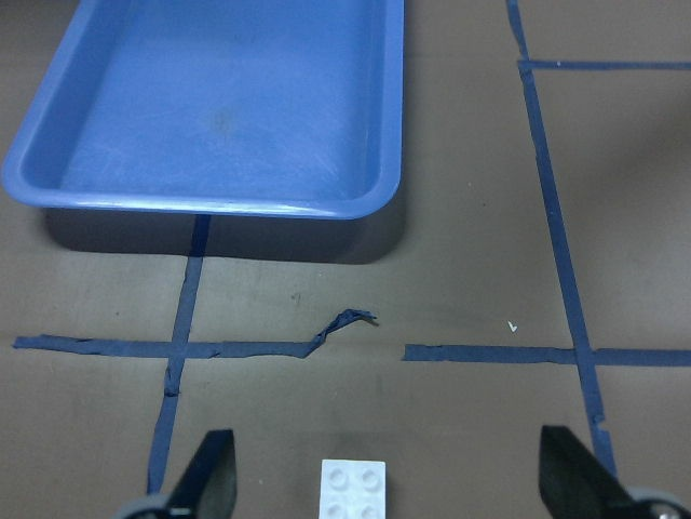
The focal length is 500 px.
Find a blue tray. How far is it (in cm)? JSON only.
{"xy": [224, 107], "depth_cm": 39.1}
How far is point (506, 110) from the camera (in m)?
0.387
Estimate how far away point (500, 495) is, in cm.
26.2
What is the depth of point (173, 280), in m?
0.323
